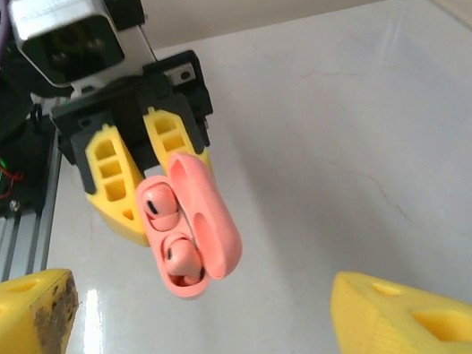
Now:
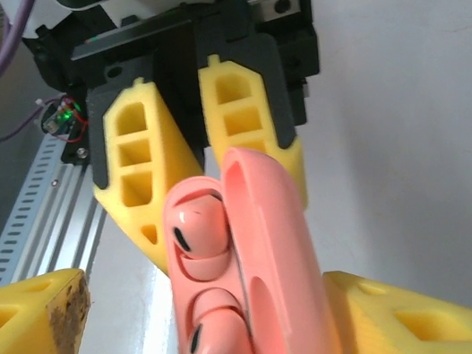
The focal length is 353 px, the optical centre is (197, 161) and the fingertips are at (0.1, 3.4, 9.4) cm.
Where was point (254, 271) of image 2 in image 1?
[196, 210]
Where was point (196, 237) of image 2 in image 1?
[160, 203]
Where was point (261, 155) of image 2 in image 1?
[189, 153]
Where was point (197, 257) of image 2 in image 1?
[162, 216]
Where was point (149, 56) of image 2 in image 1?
[107, 111]
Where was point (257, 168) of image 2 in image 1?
[188, 159]
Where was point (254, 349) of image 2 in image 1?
[200, 254]
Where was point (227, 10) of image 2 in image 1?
[154, 80]
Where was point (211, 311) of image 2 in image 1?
[174, 241]
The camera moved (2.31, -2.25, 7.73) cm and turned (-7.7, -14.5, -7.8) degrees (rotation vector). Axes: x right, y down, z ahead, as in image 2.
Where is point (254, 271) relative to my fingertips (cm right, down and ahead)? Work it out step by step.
Match in image 1: (196, 210)
Lens distortion: small
Corrected for the turn = (196, 210) rotated by (7.7, 14.5, 7.8) degrees = (283, 168)
Disparity in y = 168 - 271 = -103 px
Pixels from centre = 168 - 161 = 7 px
Depth = (focal length * move down - pixels from centre * move ahead) / disparity = (353 * (-2.25) - 7 * 7.73) / (-103) = (-794.25 - 54.11) / (-103) = -848.36 / (-103) = 8.2 cm
Right of the camera = (x - centre x) * depth / focal length = (254 - 197) * 8.2 / 353 = 1.3 cm
Down from the camera = (y - centre y) * depth / focal length = (271 - 161) * 8.2 / 353 = 2.6 cm
From the fingertips = (right, down, depth) - fingertips = (1.3, 2.6, 8.2) - (0.1, 3.4, 9.4) = (1.2, -0.8, -1.2) cm
If I closed now, would that point be between the fingertips? maybe
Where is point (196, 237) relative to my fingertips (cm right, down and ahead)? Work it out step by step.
Match in image 1: (160, 203)
Lens distortion: small
Corrected for the turn = (160, 203) rotated by (7.7, 14.5, 7.8) degrees = (248, 156)
Disparity in y = 156 - 237 = -81 px
Pixels from centre = 156 - 161 = -5 px
Depth = (focal length * move down - pixels from centre * move ahead) / disparity = (353 * (-2.25) - (-5) * 7.73) / (-81) = (-794.25 - (-38.65)) / (-81) = -755.6 / (-81) = 9.3 cm
Right of the camera = (x - centre x) * depth / focal length = (196 - 197) * 9.3 / 353 = 0.0 cm
Down from the camera = (y - centre y) * depth / focal length = (237 - 161) * 9.3 / 353 = 2.0 cm
From the fingertips = (right, down, depth) - fingertips = (0.0, 2.0, 9.3) - (0.1, 3.4, 9.4) = (-0.1, -1.4, -0.1) cm
If I closed now, would that point be between the fingertips? maybe
